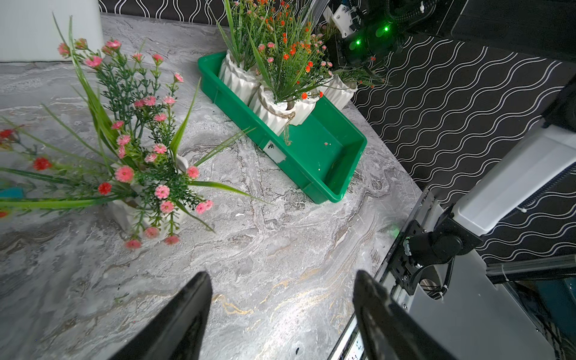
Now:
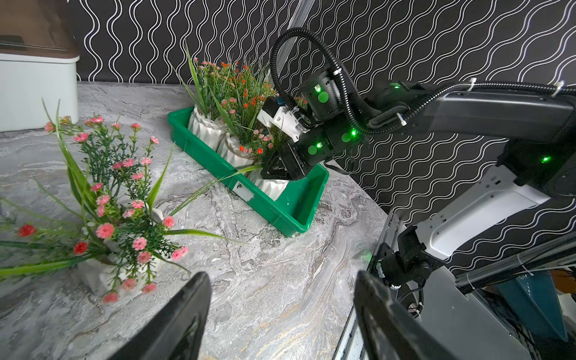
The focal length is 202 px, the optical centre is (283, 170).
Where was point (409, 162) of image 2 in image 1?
[461, 135]
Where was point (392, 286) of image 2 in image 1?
[418, 265]
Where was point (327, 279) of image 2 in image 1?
[350, 248]
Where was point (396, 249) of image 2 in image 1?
[428, 229]
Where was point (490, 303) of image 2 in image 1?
[520, 297]
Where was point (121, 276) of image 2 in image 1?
[146, 222]
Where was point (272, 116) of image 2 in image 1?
moved
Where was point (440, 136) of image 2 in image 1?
[511, 108]
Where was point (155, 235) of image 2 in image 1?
[179, 184]
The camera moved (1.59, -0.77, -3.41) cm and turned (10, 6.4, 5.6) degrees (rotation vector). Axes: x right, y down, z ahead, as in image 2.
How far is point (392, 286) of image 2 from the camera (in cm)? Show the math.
In image 1: (418, 265)
Lens distortion: small, but non-square pixels can throw off triangulation
Depth by eye ≈ 48.6 cm
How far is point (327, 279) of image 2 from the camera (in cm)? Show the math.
In image 1: (350, 248)
Lens distortion: small, but non-square pixels can throw off triangulation
Depth by eye ≈ 43.4 cm
